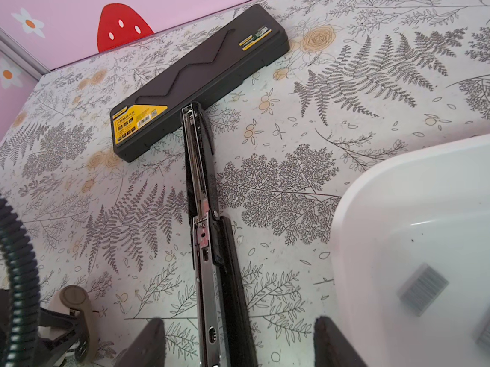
Someone sharing the camera's viewpoint is told to glance toward the white tray seen at (454, 206). With 12 o'clock straight ahead, should they glance nearer 9 o'clock or 3 o'clock? 3 o'clock
If you swept your gaze across the photo from one side edge to the other, which edge, left or right, should you start from to reach the white tray seen at (454, 206) as early as possible? right
